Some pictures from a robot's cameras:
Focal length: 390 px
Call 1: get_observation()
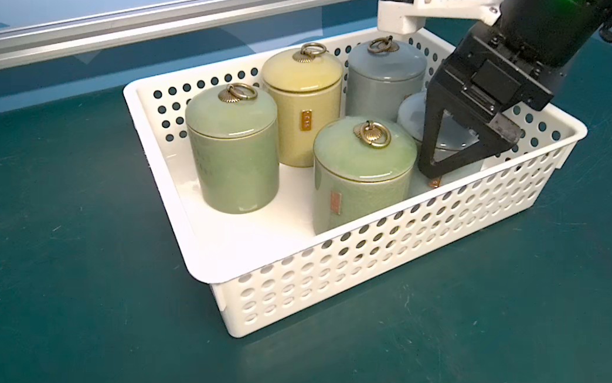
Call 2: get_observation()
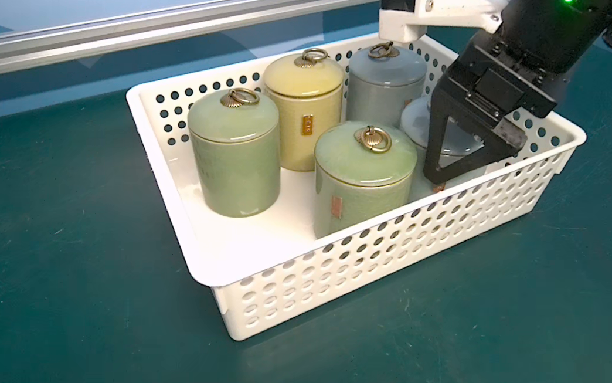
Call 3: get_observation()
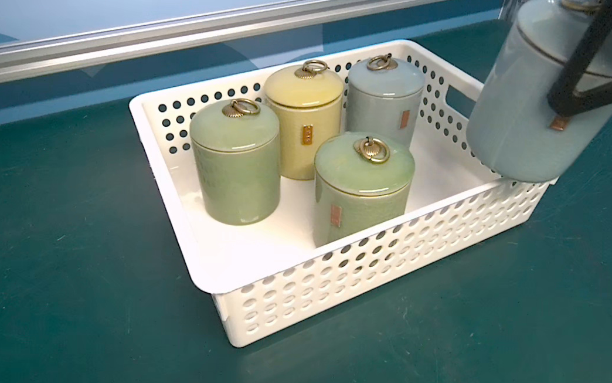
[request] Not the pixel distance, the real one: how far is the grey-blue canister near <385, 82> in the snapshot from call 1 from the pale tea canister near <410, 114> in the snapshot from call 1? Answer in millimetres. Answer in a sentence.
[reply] They're about 75 mm apart.
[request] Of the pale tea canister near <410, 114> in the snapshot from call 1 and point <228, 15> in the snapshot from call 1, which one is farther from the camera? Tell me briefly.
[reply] Farther: point <228, 15> in the snapshot from call 1
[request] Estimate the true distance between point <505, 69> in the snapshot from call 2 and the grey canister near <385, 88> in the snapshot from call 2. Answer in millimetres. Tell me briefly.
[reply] Estimated: 153 mm.
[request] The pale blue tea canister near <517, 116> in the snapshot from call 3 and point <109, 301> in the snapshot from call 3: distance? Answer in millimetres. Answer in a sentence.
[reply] It's about 324 mm.
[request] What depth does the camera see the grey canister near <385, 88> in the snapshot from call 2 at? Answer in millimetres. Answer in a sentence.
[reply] The camera is 391 mm from the grey canister near <385, 88> in the snapshot from call 2.
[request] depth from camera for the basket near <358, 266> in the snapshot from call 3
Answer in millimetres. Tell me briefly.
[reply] Depth: 286 mm.
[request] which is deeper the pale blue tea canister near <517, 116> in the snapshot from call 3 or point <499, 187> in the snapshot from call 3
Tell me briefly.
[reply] point <499, 187> in the snapshot from call 3
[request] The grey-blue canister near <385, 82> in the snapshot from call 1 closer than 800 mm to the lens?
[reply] Yes.
